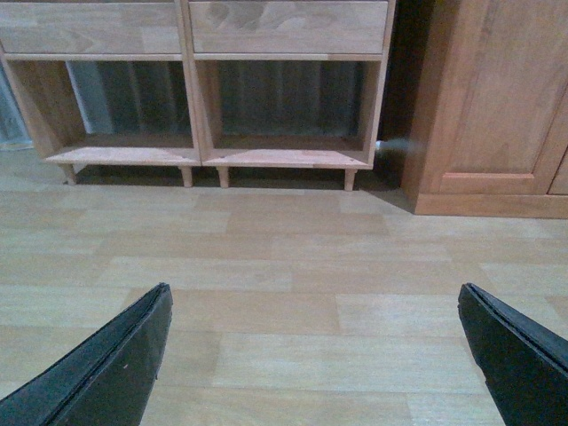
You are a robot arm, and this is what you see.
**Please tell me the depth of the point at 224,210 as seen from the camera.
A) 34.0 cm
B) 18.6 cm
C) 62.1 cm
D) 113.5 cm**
D) 113.5 cm

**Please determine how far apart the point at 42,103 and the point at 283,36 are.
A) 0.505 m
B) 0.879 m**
B) 0.879 m

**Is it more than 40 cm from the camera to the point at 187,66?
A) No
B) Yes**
B) Yes

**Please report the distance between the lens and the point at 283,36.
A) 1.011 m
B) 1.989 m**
A) 1.011 m

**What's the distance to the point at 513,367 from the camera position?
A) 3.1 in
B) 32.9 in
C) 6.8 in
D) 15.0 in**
A) 3.1 in

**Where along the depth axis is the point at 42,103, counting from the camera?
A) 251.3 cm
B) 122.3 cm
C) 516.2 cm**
B) 122.3 cm

